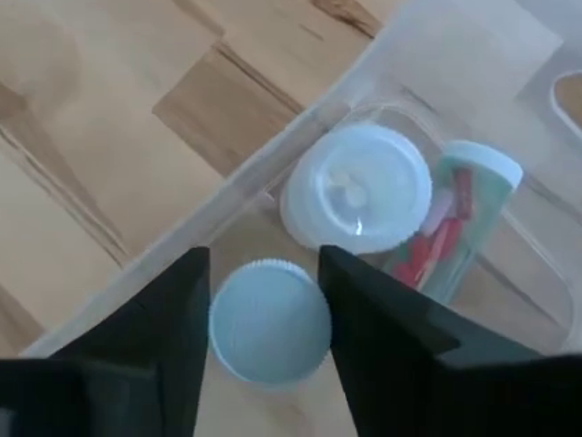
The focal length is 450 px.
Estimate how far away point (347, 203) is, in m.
0.118
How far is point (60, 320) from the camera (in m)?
0.168
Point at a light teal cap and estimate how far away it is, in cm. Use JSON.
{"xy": [270, 323], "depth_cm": 9.1}
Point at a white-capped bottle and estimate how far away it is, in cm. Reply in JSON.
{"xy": [358, 189], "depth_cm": 11.8}
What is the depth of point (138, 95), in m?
0.175
